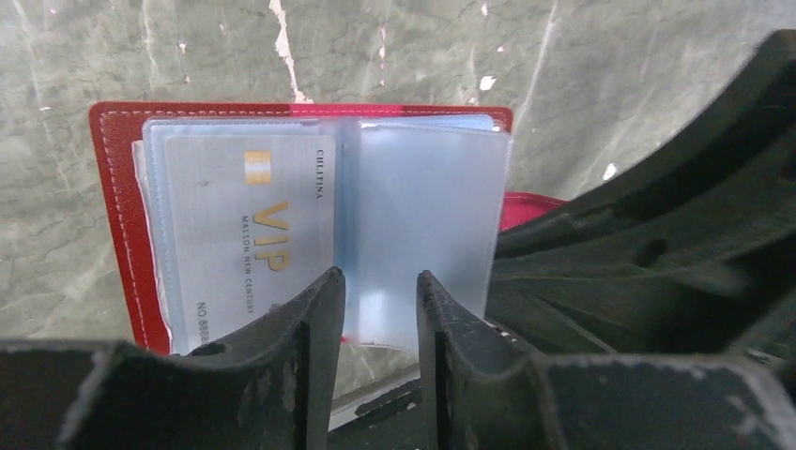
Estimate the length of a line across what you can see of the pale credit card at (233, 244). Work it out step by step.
Real size ≈ 5.4 cm
Opposite edges: (175, 244), (332, 244)
Size in the image = 332 - 175 = 157 px
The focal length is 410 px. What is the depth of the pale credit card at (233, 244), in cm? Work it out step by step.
Distance = focal length × real size / size in the image = 410 × 5.4 / 157 = 14.1 cm
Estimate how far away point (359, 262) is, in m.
0.16
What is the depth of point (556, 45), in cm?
18.8
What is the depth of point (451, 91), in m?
0.17
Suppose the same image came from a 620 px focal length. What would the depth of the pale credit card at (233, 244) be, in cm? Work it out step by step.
Distance = focal length × real size / size in the image = 620 × 5.4 / 157 = 21.3 cm
